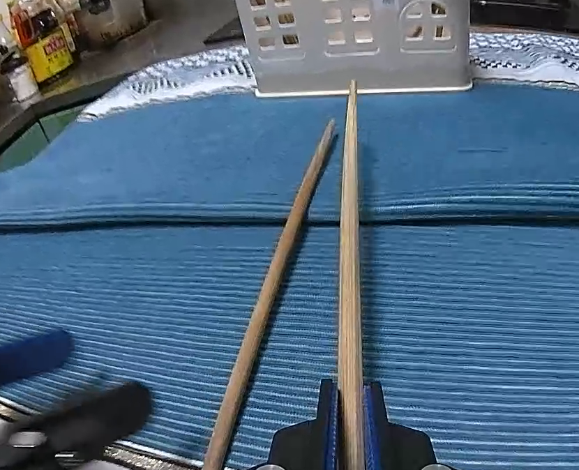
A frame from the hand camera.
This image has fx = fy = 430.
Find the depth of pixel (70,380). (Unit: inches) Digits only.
7.6

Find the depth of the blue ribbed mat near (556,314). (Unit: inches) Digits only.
6.3

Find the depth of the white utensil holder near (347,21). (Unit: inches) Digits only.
12.2

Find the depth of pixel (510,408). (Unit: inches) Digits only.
5.3

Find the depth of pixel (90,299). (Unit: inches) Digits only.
9.3

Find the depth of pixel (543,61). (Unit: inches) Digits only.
14.0

